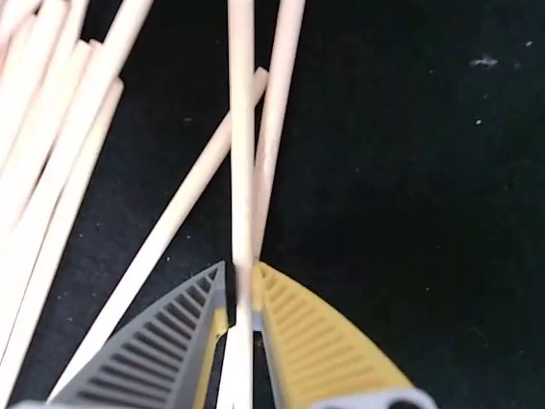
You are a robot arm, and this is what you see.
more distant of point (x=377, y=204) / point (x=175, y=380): point (x=377, y=204)
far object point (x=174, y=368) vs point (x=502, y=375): point (x=502, y=375)
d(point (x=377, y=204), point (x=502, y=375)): 6.8 cm
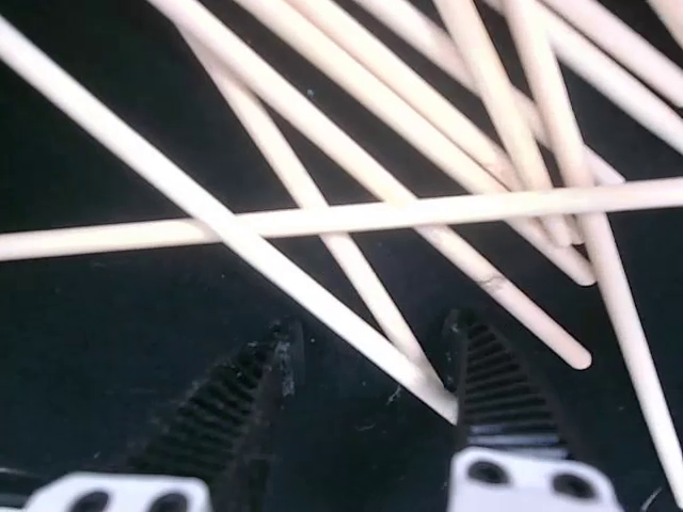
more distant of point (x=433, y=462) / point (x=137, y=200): point (x=433, y=462)
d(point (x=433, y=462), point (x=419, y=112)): 9.9 cm
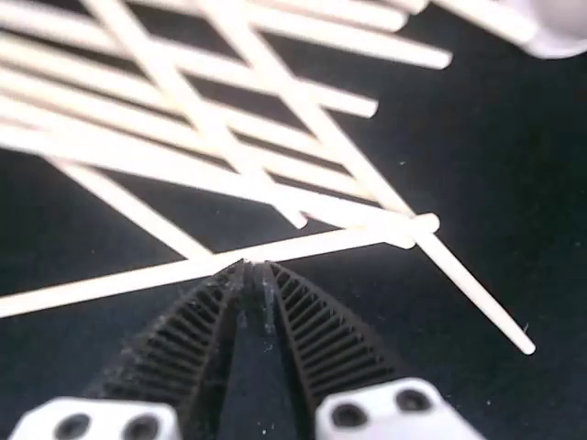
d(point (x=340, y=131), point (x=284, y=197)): 2.6 cm
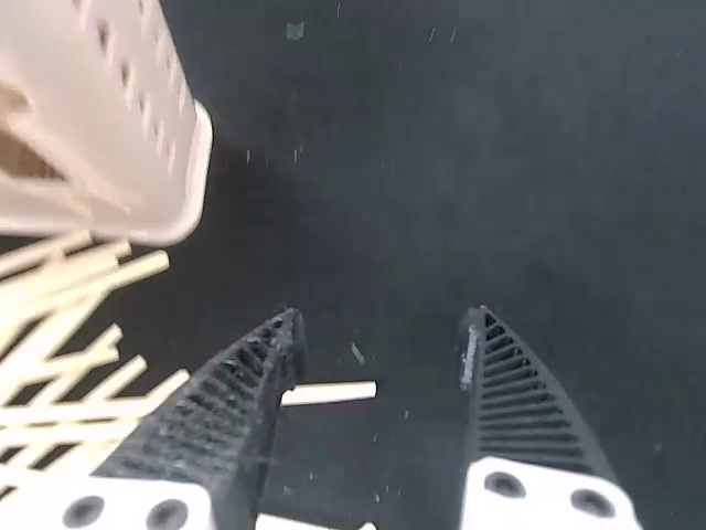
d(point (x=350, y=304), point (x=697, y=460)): 16.0 cm
